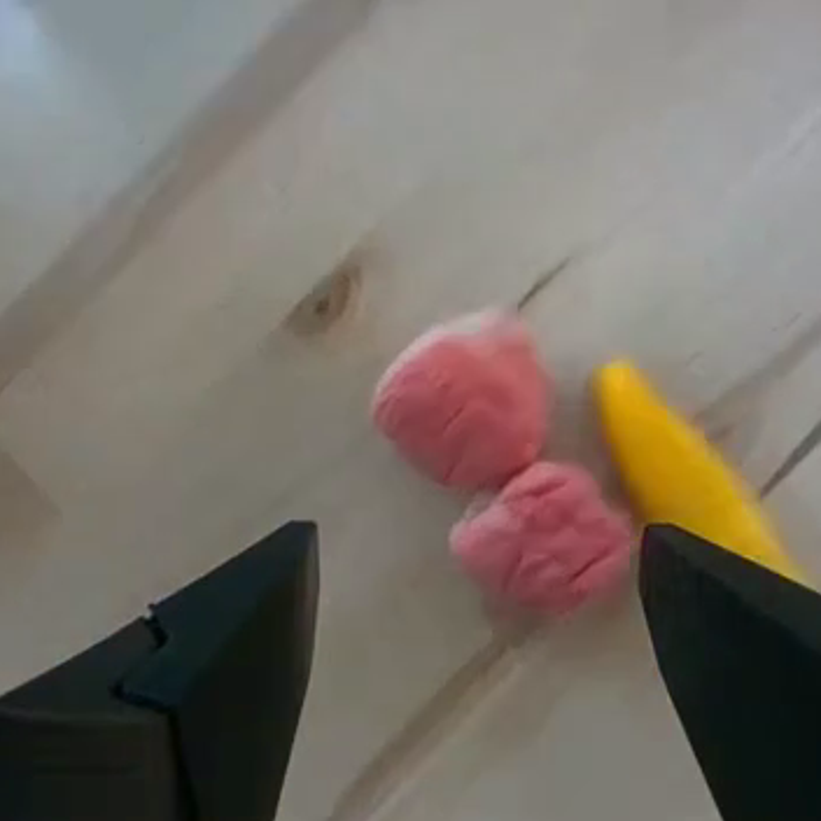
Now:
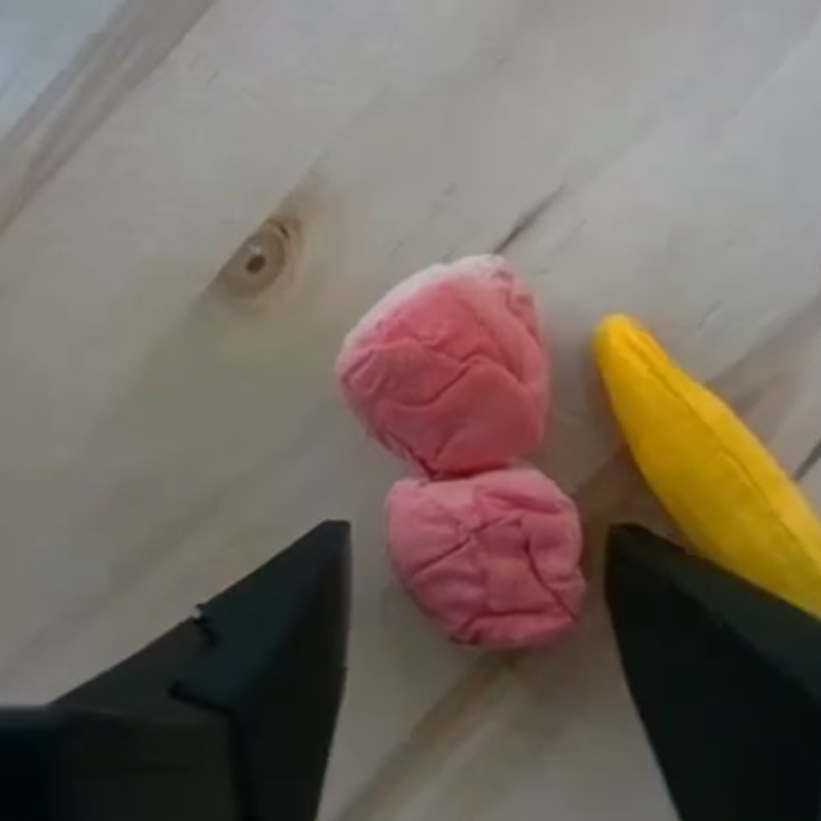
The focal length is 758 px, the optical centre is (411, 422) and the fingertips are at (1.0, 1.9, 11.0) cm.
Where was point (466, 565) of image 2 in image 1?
[491, 552]
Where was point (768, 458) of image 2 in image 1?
[733, 483]
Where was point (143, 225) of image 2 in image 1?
[229, 272]
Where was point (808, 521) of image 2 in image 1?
[757, 535]
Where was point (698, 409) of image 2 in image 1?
[677, 440]
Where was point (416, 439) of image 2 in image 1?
[430, 463]
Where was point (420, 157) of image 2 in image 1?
[459, 225]
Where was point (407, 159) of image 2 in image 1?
[448, 226]
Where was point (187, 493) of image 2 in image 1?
[254, 493]
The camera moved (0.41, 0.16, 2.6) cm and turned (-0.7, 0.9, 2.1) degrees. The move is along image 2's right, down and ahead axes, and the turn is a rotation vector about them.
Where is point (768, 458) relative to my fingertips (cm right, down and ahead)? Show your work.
Match in image 1: (733, 483)
Lens distortion: small
Corrected for the turn = (733, 483) rotated by (0.7, -0.9, -2.1) degrees = (721, 462)
Disparity in x = 721 - 768 = -47 px
Pixels from centre = 721 - 411 = 310 px
Depth = (focal length × move right - pixels from centre × move ahead) / disparity = (758 × 0.41 - 310 × 2.6) / (-47) = (310.78 - 806) / (-47) = -495.22 / (-47) = 10.5 cm
Right of the camera = (x - centre x) × depth / focal length = (768 - 411) × 10.5 / 758 = 4.9 cm
Down from the camera = (y - centre y) × depth / focal length = (458 - 422) × 10.5 / 758 = 0.5 cm
Offset = (right, down, depth) - fingertips = (4.9, 0.5, 10.5) - (1.0, 1.9, 11.0) = (3.9, -1.4, -0.5) cm
Between the fingers? maybe
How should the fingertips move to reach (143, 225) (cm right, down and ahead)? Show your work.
Match in image 1: (229, 272)
Lens distortion: small
Corrected for the turn = (229, 272) rotated by (0.7, -0.9, -2.1) degrees = (210, 269)
Disparity in x = 210 - 143 = 67 px
Pixels from centre = 210 - 411 = -201 px
Depth = (focal length × move right - pixels from centre × move ahead) / disparity = (758 × 0.41 - (-201) × 2.6) / 67 = (310.78 - (-522.6)) / 67 = 833.38 / 67 = 12.4 cm
Right of the camera = (x - centre x) × depth / focal length = (143 - 411) × 12.4 / 758 = -4.4 cm
Down from the camera = (y - centre y) × depth / focal length = (225 - 422) × 12.4 / 758 = -3.2 cm
Offset = (right, down, depth) - fingertips = (-4.4, -3.2, 12.4) - (1.0, 1.9, 11.0) = (-5.4, -5.1, 1.4) cm
Between the fingers? no
